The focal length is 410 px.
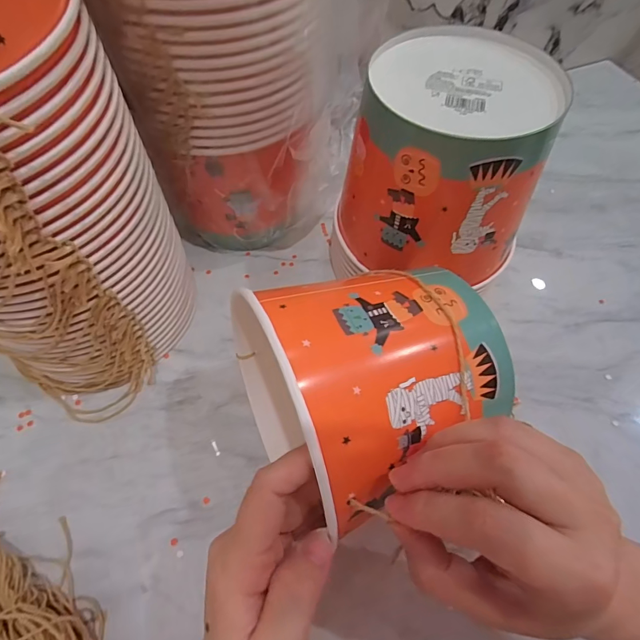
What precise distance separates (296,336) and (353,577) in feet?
0.631

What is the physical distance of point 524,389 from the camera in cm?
36.3

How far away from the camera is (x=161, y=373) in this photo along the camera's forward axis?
362 millimetres

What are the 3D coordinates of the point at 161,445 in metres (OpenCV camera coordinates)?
(-0.128, 0.101, 0.331)

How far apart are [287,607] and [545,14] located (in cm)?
69.6

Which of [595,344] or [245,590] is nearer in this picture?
[245,590]

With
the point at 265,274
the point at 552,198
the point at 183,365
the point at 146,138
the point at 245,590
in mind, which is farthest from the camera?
the point at 552,198

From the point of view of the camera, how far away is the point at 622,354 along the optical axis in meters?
0.377

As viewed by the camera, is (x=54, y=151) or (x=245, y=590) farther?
(x=54, y=151)

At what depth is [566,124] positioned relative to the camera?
1.805 feet

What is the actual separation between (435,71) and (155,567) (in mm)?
402

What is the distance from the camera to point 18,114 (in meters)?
0.177

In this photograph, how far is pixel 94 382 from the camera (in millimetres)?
346

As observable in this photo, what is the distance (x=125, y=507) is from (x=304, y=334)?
21.7 centimetres

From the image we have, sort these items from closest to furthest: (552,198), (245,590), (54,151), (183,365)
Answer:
1. (245,590)
2. (54,151)
3. (183,365)
4. (552,198)

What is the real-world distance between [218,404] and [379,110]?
0.839ft

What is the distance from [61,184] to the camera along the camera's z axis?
213 millimetres

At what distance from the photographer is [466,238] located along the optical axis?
297 millimetres

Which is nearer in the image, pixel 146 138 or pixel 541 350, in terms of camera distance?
pixel 146 138

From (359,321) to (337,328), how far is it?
0.014m

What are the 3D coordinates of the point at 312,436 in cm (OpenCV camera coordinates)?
(-0.3, 5.3, 18.8)

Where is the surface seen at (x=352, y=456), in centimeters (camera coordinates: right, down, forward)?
(1.5, 6.6, 20.0)

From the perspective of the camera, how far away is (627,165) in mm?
521
